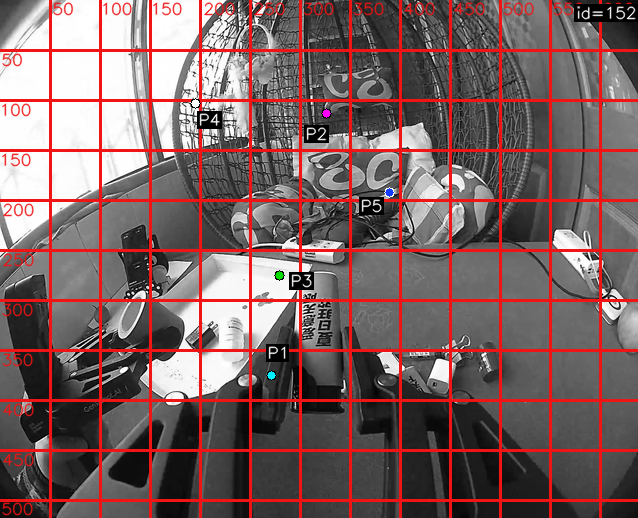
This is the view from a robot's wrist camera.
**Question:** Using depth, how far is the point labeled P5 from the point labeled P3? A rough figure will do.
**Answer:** Estimated: 548mm.

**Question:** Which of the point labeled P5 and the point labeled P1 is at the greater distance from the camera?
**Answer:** The farther one is the point labeled P5.

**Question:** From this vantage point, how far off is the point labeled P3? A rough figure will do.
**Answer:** 467mm.

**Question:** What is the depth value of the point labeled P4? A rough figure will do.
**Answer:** I'd say 572mm.

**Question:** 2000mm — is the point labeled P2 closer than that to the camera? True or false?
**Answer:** true

